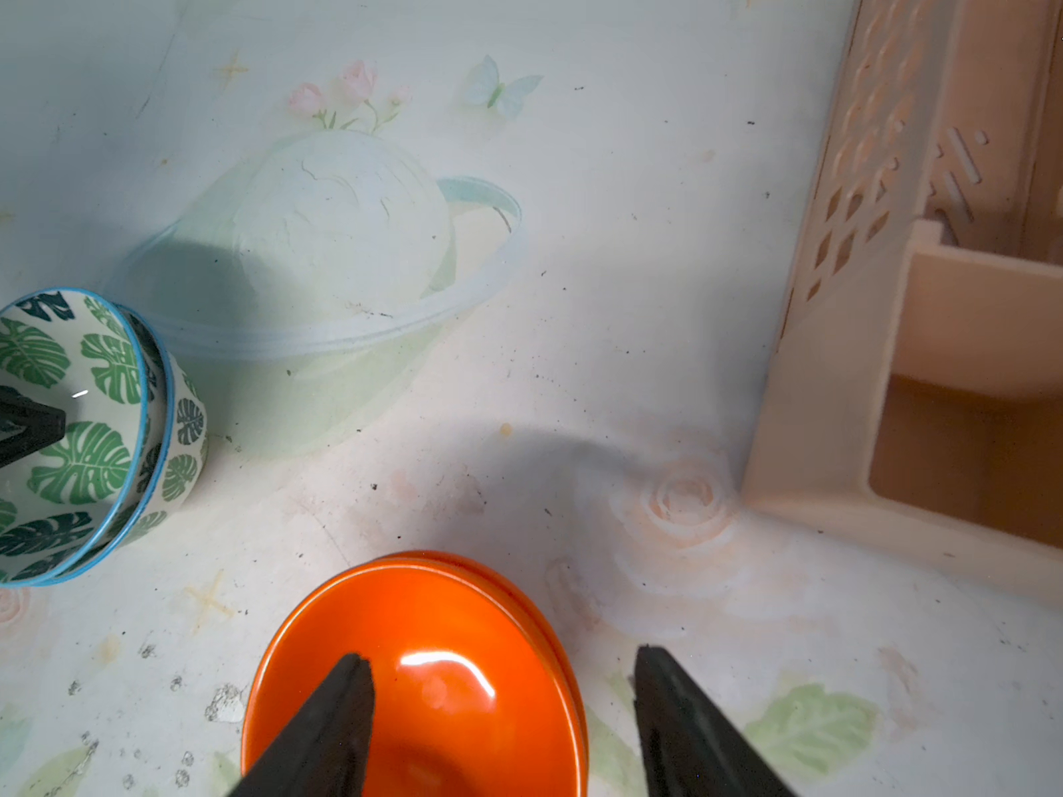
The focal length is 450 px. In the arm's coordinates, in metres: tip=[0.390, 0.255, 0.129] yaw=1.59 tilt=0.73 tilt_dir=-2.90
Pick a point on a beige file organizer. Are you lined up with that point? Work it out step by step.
Beige file organizer: pixel (986, 346)
Going straight down, the gripper lands at: (519, 620)
Offset right in the image ≈ 0.149 m
Offset up in the image ≈ 0.079 m
Image right, in the arm's axes = (cos(yaw), sin(yaw)) = (cos(1.59), sin(1.59)) = (-0.019, 1.000)
Image up, in the arm's axes = (-sin(yaw), cos(yaw)) = (-1.000, -0.019)
Move = offset right * image right + offset up * image up = 0.149 * (-0.019, 1.000) + 0.079 * (-1.000, -0.019) = (-0.082, 0.147) m
New position = tip + move = (0.390, 0.255) + (-0.082, 0.147) = (0.308, 0.402) m
Distance to move = sqrt((-0.082)^2 + 0.147^2) = 0.168 m
Lined up (within 0.02 m)? 0.168 >= 0.02, so no
